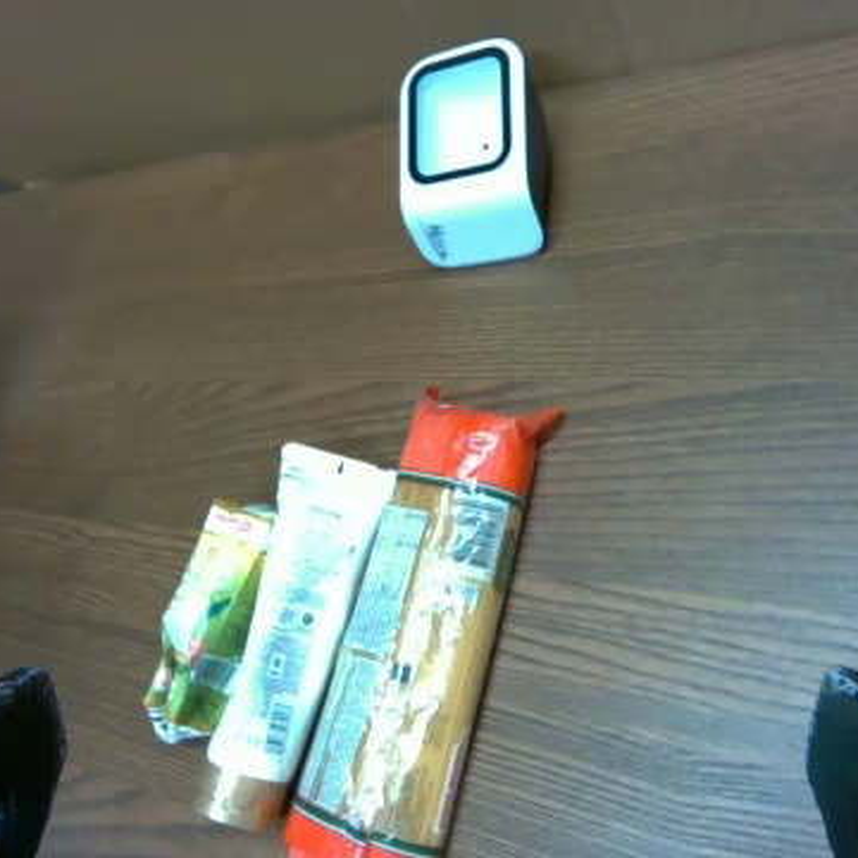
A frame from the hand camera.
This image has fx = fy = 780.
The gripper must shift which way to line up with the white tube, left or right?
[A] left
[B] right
[A]
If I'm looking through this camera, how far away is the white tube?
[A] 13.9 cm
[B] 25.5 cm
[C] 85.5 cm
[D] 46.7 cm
[D]
